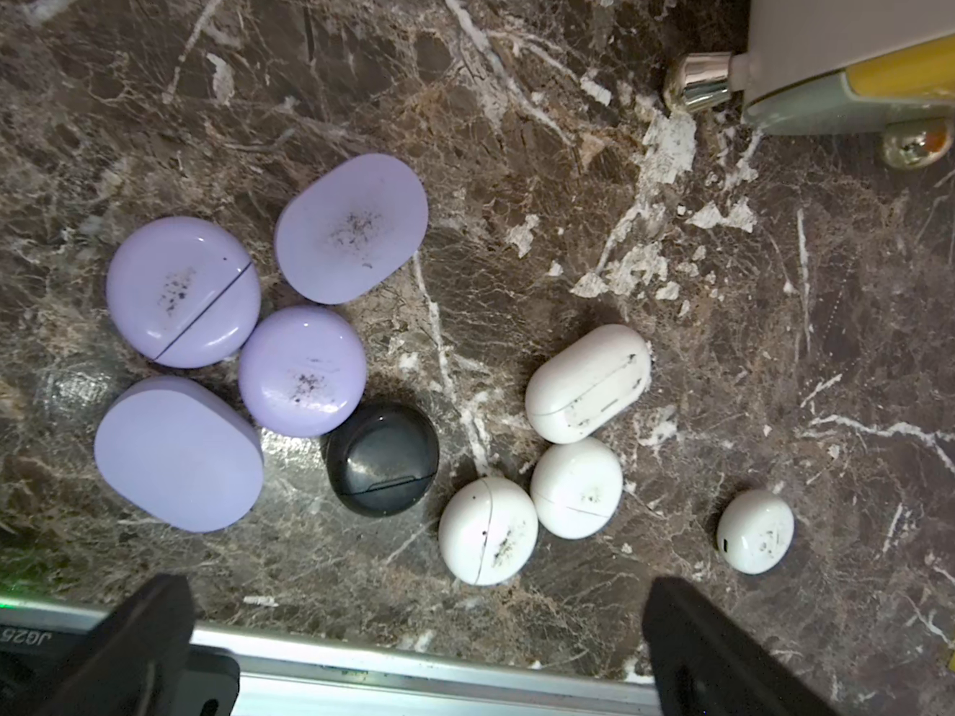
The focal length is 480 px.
Q: Moving the lone white case at (755, 532) the least distance sideways to touch a side border, which border, left or right, would it touch?
[a] left [b] right
A: [b]
Q: Which way should a virtual pan shift the view, left or right, so that the lone white case at (755, 532) drifts toward the edge?
[a] left [b] right
A: [a]
